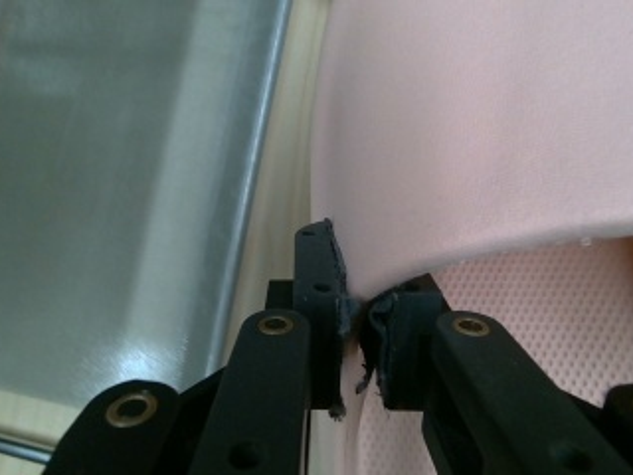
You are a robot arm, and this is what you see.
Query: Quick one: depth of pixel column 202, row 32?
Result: Pixel column 202, row 32 lies at roughly 27.8 cm from the camera.
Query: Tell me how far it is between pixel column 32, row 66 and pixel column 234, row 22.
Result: The real-world distance between pixel column 32, row 66 and pixel column 234, row 22 is approximately 14.0 cm.
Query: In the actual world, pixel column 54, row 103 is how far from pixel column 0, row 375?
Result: The 3D distance between pixel column 54, row 103 and pixel column 0, row 375 comes to 17.5 cm.
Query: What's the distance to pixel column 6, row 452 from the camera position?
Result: Judging by eye, pixel column 6, row 452 is 25.1 cm from the camera.
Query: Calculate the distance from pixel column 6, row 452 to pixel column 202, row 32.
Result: The distance of pixel column 6, row 452 from pixel column 202, row 32 is about 28.5 cm.
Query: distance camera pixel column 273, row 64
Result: The z-distance from the camera to pixel column 273, row 64 is 27.1 cm.
